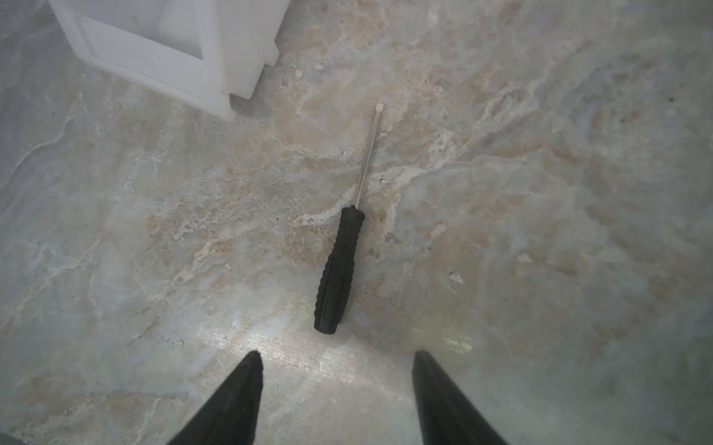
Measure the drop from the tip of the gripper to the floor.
6.9 centimetres

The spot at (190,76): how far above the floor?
4.0 centimetres

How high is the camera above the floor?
16.7 centimetres

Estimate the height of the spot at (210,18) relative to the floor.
6.4 centimetres

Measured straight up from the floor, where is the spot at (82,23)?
4.4 centimetres

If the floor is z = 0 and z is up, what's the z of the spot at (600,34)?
0.0 centimetres

